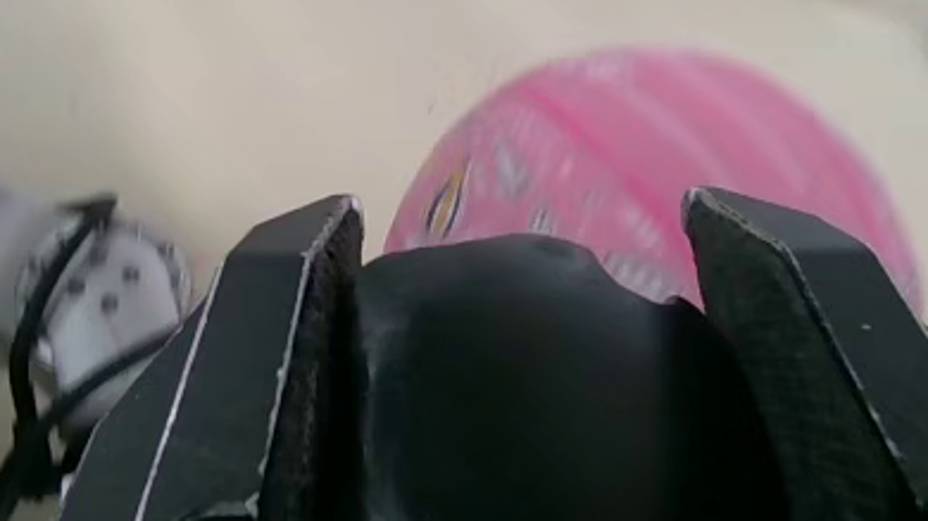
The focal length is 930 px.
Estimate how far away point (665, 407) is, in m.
0.074
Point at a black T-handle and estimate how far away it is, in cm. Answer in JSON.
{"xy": [534, 469], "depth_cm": 6.9}
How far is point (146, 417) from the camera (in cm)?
6.3
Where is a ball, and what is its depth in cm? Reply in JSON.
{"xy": [660, 158], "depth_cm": 26.2}
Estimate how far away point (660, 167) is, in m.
0.260
